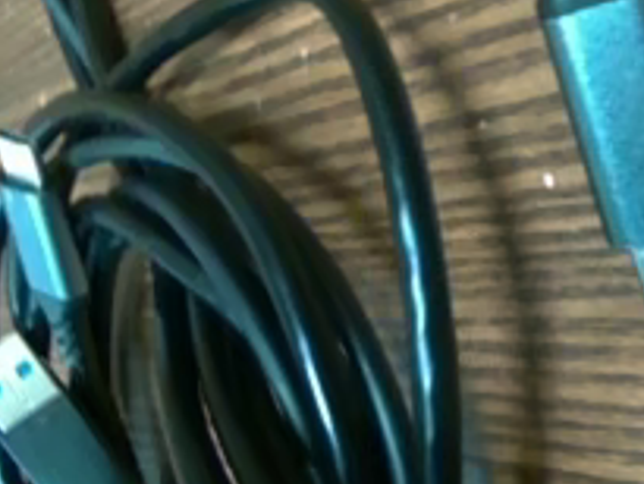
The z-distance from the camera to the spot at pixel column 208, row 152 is 12.2 cm.
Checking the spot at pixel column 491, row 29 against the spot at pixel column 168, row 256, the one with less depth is the spot at pixel column 491, row 29.
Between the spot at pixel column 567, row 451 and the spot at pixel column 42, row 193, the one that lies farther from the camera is the spot at pixel column 42, row 193.
